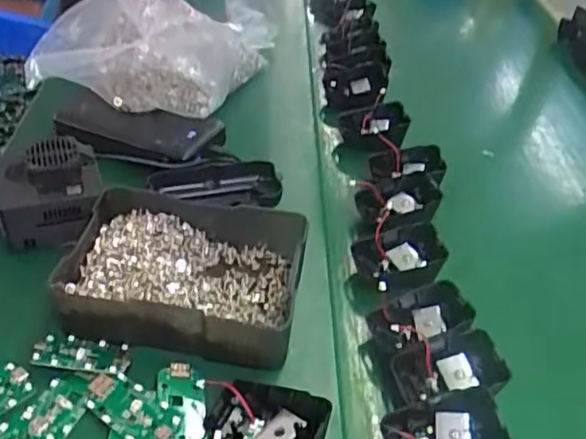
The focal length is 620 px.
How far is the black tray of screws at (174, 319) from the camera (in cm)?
44.4
